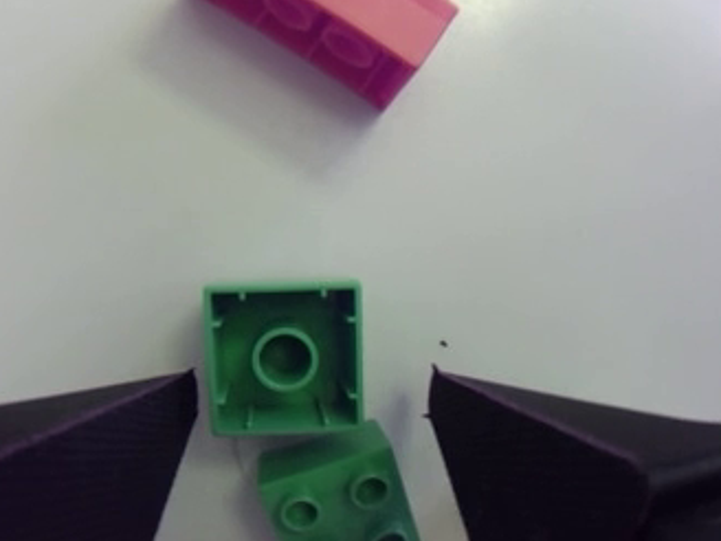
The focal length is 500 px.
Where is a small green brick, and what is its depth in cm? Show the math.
Location: (280, 326)
Endpoints: (281, 283), (285, 433)
Size in the image = √((285 − 281)² + (433 − 283)²) = 150 px
Actual size ≈ 3.1 cm
Depth = focal length × actual size ÷ size in the image = 500 × 3.1 ÷ 150 = 10.3 cm
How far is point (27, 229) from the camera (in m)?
0.116
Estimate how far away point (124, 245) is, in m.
0.118
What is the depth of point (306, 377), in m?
0.099
